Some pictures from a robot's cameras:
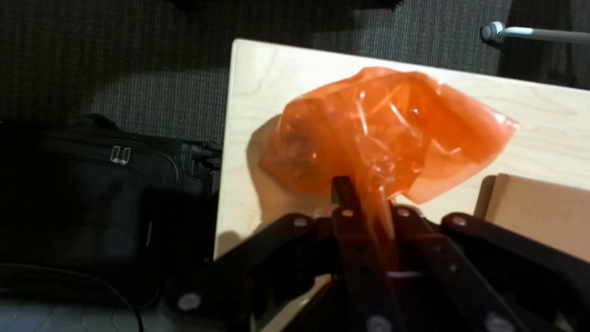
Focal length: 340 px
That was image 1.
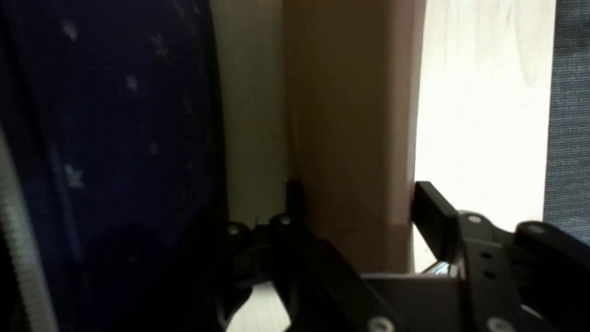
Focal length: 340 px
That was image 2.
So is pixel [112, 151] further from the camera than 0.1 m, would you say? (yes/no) no
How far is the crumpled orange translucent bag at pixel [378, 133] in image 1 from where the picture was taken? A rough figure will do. 0.15 m or so.
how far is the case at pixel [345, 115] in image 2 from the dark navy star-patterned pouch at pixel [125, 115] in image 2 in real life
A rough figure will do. They're about 0.09 m apart.
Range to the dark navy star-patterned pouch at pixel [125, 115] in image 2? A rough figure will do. The dark navy star-patterned pouch at pixel [125, 115] in image 2 sits about 0.08 m away.
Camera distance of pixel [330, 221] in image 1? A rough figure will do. I'd say 0.13 m.
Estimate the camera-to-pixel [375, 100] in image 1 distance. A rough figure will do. 0.16 m, roughly.
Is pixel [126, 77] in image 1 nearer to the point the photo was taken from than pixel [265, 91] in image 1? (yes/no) no
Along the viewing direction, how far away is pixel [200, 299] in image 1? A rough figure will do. 0.09 m, roughly.
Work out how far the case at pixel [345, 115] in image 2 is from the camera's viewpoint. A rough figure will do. The depth is 0.14 m.
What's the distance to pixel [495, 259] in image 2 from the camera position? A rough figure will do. 0.09 m or so.
